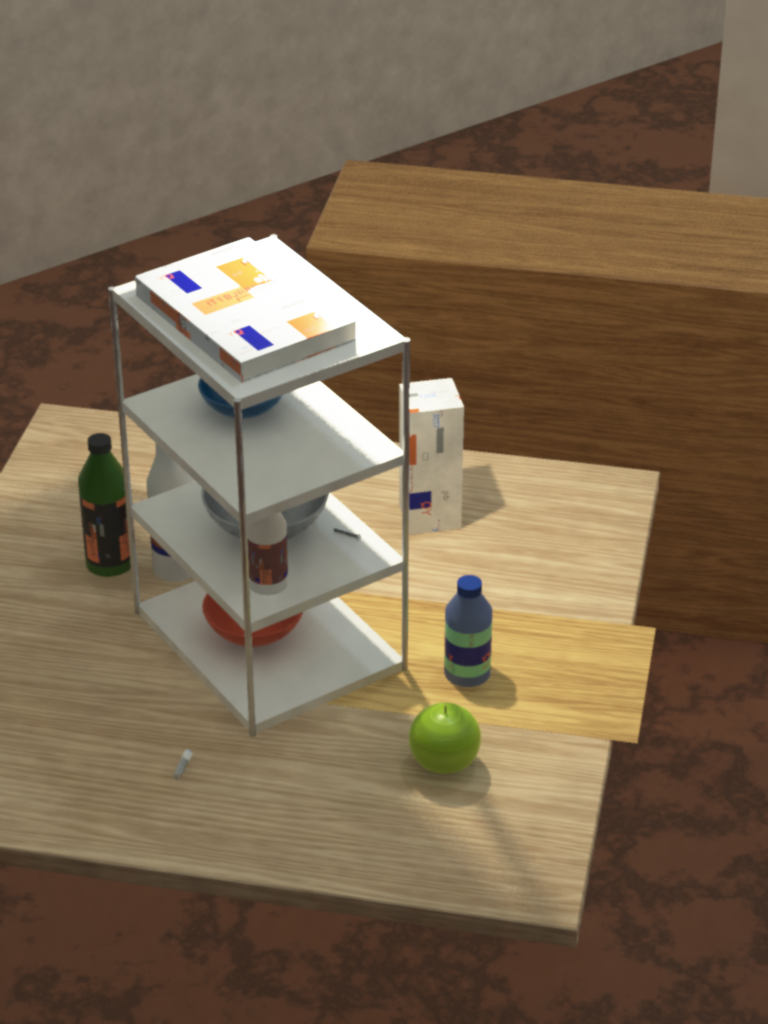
i need the depth for the surface at <171, 384>
[A] 1.73 m
[B] 4.56 m
[C] 2.81 m
C
Let me know the depth of the box at <434, 456>.
[A] 12.76 m
[B] 3.04 m
[C] 1.48 m
[D] 6.23 m
B
Compute the depth of the surface at <344, 381> in camera coordinates.
[A] 2.55 m
[B] 4.15 m
B
From the camera's viewpoint, is the surface at <706, 807> closer in than the bottle at <103, 510>?
[A] No
[B] Yes
A
